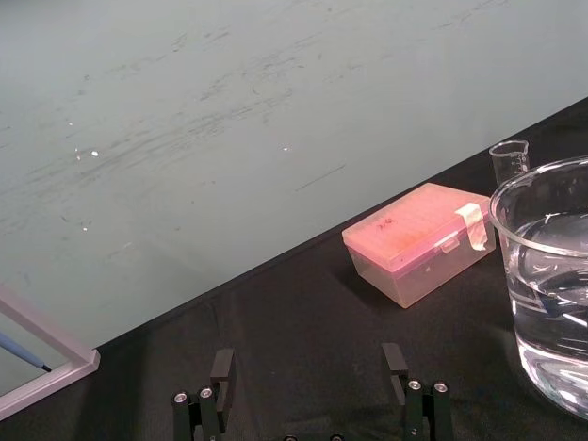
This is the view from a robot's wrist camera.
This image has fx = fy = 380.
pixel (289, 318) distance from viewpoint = 35.0 centimeters.
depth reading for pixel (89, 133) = 55.7 centimeters.
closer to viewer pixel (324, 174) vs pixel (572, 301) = Pixel (572, 301).
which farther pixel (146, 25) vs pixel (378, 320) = Pixel (146, 25).
